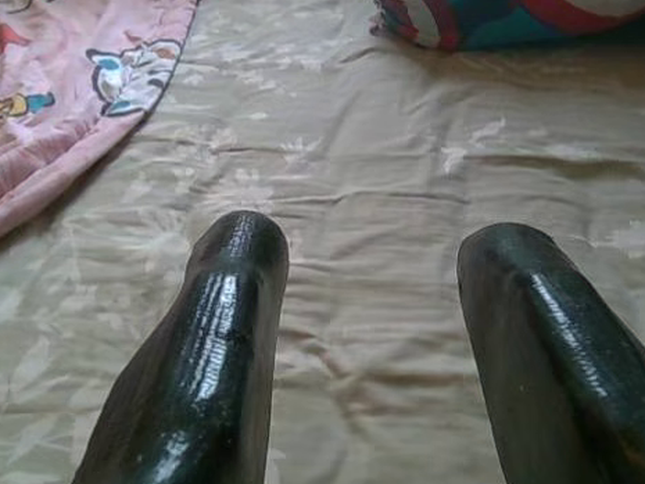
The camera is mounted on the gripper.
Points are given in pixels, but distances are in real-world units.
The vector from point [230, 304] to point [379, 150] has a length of 63.3 centimetres.
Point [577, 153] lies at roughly 69.1 centimetres from the camera.
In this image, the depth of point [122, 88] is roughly 73.8 centimetres.
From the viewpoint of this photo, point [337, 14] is 96.7 centimetres away.
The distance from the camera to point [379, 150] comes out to 68.6 centimetres.
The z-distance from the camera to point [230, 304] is 7.0 centimetres.
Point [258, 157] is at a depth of 66.9 centimetres.
